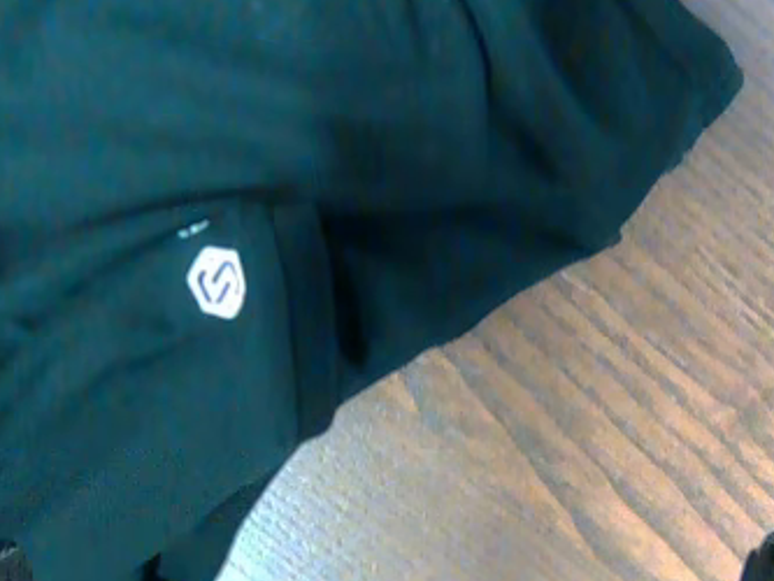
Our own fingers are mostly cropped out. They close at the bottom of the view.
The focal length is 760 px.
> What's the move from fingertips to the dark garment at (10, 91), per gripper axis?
4.6 in left / 1.2 in up / 6.6 in forward.
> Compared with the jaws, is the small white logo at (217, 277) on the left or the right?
Left.
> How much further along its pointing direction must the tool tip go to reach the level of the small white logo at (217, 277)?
4.8 in.
